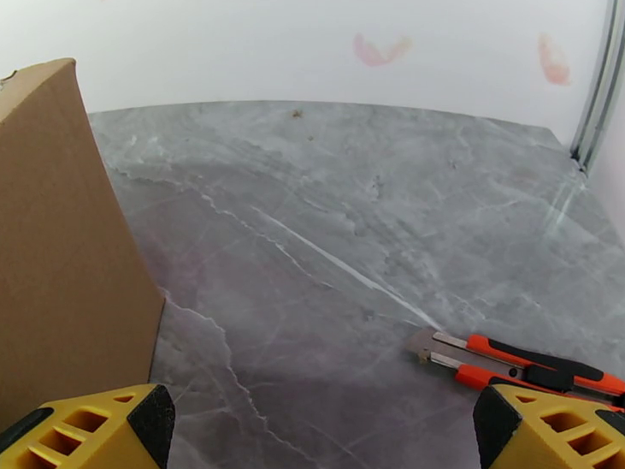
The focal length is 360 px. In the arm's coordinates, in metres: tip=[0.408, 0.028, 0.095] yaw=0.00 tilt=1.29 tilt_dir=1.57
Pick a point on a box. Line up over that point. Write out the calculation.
Box: at (65, 301)
Where the gripper would land: (325, 460)
Offset right in the picture ~ -0.104 m
Offset up in the picture ~ 0.031 m
Picture right, in the arm's axes = (cos(yaw), sin(yaw)) = (cos(0.00), sin(0.00)) = (1.000, 0.000)
Picture up, in the arm's axes = (-sin(yaw), cos(yaw)) = (0.000, 1.000)
Move = offset right * picture right + offset up * picture up = -0.104 * (1.000, 0.000) + 0.031 * (0.000, 1.000) = (-0.104, 0.031) m
Target = tip + move = (0.408, 0.028) + (-0.104, 0.031) = (0.304, 0.059) m
Length of the move = sqrt((-0.104)**2 + 0.031**2) = 0.109 m
Lined up already (within 0.02 m)? 0.109 >= 0.02, so no
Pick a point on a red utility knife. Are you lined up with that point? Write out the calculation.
Red utility knife: at (483, 361)
Where the gripper would land: (325, 460)
Offset right in the picture ~ 0.090 m
Offset up in the picture ~ 0.047 m
Picture right, in the arm's axes = (cos(yaw), sin(yaw)) = (cos(0.00), sin(0.00)) = (1.000, 0.000)
Picture up, in the arm's axes = (-sin(yaw), cos(yaw)) = (0.000, 1.000)
Move = offset right * picture right + offset up * picture up = 0.090 * (1.000, 0.000) + 0.047 * (0.000, 1.000) = (0.090, 0.047) m
Target = tip + move = (0.408, 0.028) + (0.090, 0.047) = (0.498, 0.075) m
Length of the move = sqrt(0.090**2 + 0.047**2) = 0.102 m
Lined up (within 0.02 m)? 0.102 >= 0.02, so no
